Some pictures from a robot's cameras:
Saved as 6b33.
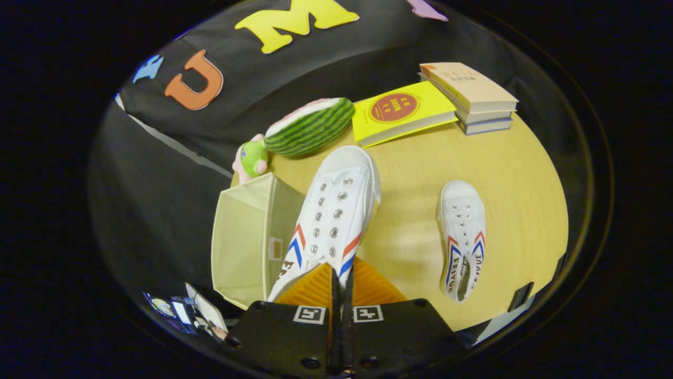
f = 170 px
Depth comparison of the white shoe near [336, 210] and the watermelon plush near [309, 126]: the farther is the watermelon plush.
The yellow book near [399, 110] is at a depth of 13.8 in.
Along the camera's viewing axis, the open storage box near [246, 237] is 13.7 in out.
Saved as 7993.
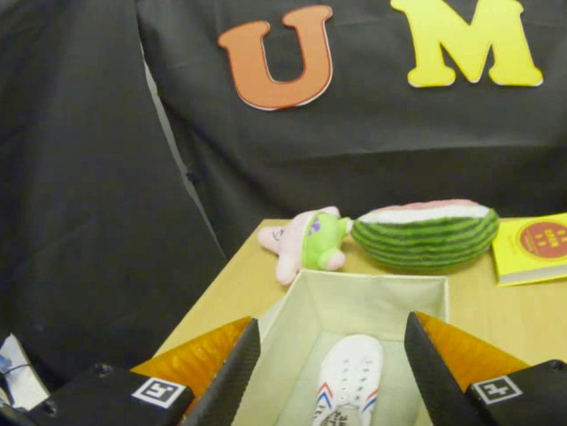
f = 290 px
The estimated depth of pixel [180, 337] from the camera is 19.6 in.
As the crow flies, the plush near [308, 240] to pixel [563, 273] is 20.2 in.
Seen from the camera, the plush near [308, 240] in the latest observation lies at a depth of 21.9 in.
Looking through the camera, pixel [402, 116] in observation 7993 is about 24.0 in away.
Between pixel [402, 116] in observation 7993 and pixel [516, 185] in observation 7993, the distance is 14.8 in.
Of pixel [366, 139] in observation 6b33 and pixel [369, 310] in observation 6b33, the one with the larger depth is pixel [366, 139] in observation 6b33.
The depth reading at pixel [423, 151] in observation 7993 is 24.8 in.
